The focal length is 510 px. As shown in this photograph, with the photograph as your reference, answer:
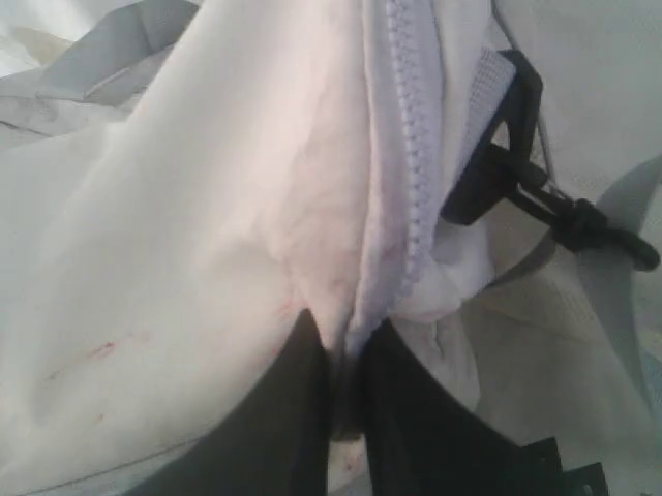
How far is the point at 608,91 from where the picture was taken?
26.6 centimetres

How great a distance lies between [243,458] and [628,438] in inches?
7.97

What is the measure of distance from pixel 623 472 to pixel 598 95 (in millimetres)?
179

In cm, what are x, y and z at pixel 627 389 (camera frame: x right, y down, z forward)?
(12.4, 6.8, 21.5)

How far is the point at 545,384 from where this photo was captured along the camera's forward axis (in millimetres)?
231

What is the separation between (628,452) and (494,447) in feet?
0.599

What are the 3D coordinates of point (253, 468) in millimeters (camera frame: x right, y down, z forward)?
(-9, 29, 61)

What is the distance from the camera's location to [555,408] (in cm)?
22.5

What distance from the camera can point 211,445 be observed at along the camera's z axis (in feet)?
0.225

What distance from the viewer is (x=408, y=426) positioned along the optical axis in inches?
2.79

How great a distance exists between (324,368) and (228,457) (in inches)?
1.15

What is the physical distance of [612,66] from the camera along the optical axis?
0.269m

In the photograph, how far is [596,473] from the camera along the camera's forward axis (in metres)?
0.206

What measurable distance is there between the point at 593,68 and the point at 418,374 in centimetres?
25.4

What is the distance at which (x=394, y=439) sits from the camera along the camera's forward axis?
69 millimetres

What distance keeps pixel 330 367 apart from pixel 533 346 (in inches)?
7.02

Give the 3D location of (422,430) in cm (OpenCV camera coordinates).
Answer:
(1.3, 2.8, 7.0)

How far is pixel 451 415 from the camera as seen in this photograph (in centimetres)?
7.3
